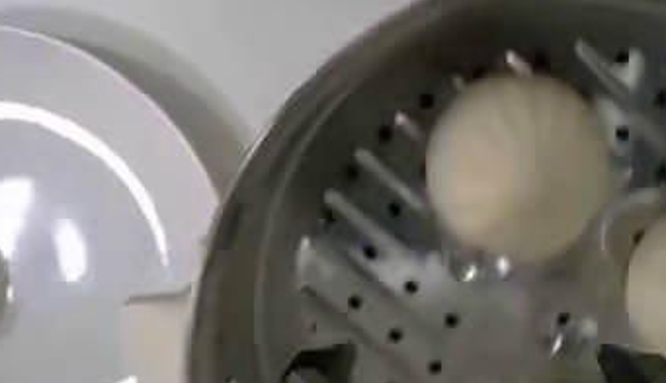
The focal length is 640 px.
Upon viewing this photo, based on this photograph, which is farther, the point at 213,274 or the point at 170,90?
the point at 170,90

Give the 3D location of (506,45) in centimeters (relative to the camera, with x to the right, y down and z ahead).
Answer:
(7.5, -6.3, 26.8)

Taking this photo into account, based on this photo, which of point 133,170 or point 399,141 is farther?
point 133,170

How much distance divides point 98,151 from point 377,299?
246 millimetres

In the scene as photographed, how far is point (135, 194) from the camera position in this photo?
45.5 cm

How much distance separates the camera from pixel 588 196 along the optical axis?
23.4 cm

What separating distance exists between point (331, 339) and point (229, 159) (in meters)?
0.187

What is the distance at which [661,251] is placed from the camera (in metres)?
0.251

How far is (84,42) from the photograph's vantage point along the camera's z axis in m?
0.452

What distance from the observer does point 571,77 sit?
0.872 feet

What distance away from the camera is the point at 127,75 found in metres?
0.451

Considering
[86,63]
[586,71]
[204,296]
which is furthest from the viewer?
[86,63]

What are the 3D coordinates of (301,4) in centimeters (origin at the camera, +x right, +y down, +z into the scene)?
(-1.8, -12.0, 42.4)

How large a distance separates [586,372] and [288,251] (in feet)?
0.497

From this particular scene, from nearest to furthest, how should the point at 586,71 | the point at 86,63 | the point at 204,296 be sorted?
the point at 204,296
the point at 586,71
the point at 86,63

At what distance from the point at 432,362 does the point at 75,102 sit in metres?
0.291

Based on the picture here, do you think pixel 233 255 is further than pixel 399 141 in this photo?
No

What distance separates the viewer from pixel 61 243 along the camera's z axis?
47.6cm

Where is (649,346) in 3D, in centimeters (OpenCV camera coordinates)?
(14.6, 7.2, 27.4)

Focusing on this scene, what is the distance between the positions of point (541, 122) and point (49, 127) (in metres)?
0.346

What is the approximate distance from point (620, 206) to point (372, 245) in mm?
114

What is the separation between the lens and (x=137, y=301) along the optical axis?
0.267m

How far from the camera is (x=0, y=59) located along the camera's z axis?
1.466ft
